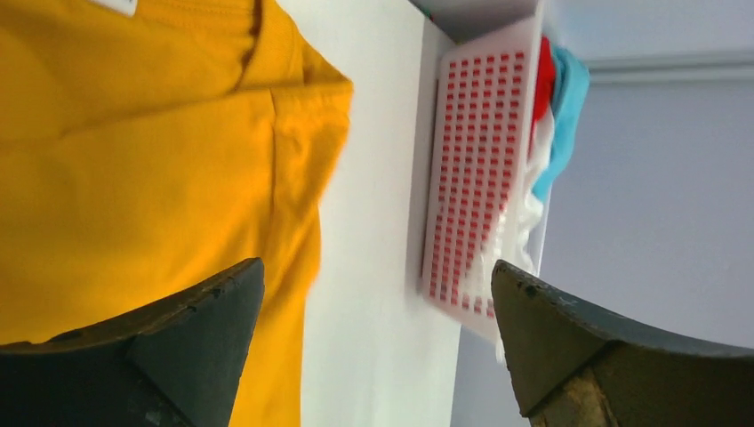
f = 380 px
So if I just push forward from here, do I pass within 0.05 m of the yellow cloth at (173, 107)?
no
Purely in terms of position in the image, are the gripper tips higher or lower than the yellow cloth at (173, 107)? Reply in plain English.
In the image, the gripper tips appear lower than the yellow cloth at (173, 107).
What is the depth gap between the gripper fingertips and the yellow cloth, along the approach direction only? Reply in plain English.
About 0.055 m, forward only.
